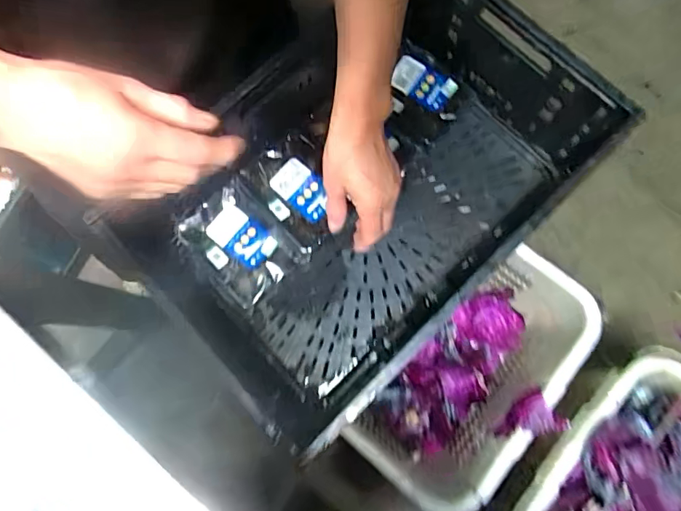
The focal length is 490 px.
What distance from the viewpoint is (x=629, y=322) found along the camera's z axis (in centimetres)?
105.4

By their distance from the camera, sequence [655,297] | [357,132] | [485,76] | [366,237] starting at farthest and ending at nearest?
[655,297]
[485,76]
[366,237]
[357,132]

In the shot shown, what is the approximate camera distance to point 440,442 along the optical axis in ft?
2.975

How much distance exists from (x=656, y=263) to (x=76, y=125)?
1128mm

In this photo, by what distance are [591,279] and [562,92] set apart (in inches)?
22.65

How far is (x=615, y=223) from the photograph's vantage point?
1.099m

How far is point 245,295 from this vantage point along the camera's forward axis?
749 millimetres

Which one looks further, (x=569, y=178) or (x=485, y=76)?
(x=485, y=76)

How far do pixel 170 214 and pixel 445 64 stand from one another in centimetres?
50.6

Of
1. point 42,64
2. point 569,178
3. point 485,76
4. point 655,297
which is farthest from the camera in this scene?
point 655,297

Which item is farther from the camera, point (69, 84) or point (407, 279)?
point (407, 279)

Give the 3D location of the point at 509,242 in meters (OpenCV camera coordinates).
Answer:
(0.195, -0.015, 0.564)

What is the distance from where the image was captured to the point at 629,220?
1.080 metres

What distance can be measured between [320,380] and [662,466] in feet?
1.695

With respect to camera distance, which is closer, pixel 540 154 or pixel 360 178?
pixel 360 178

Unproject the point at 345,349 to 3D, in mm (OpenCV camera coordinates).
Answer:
(9, 146, 776)

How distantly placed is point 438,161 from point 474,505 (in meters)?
0.542

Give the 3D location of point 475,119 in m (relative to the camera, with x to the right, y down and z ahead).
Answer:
(0.228, -0.229, 0.820)

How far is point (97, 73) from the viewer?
0.299m

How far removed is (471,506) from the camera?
2.444 feet

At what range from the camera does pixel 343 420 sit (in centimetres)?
54.4

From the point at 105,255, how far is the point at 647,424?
968 mm

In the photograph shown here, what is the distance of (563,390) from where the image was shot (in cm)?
79.3
